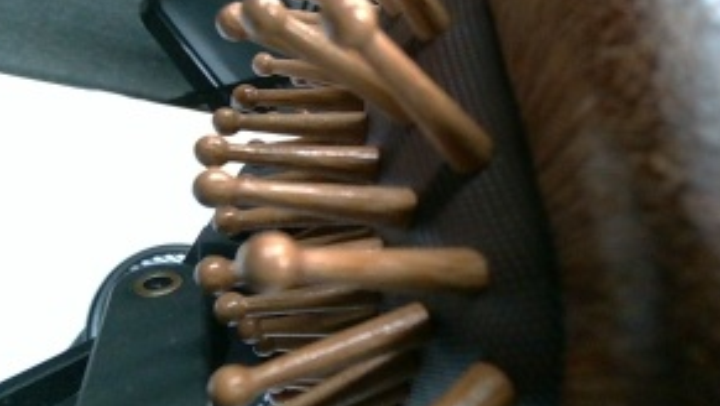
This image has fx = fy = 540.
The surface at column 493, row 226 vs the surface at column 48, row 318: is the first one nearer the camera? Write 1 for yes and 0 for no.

1

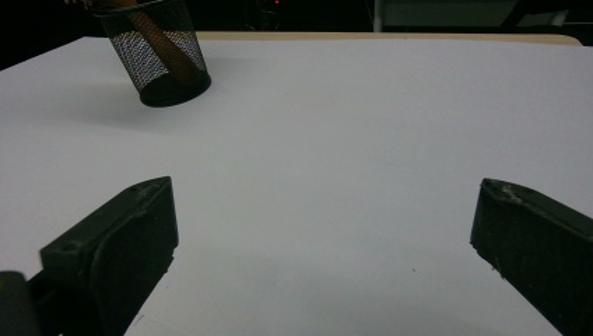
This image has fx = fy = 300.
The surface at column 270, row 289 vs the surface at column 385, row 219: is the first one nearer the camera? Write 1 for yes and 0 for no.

1

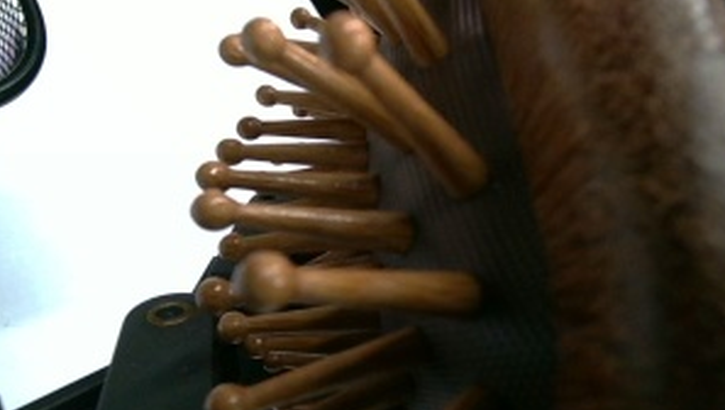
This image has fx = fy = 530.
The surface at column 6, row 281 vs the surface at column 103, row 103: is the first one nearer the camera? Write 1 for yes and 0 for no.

1

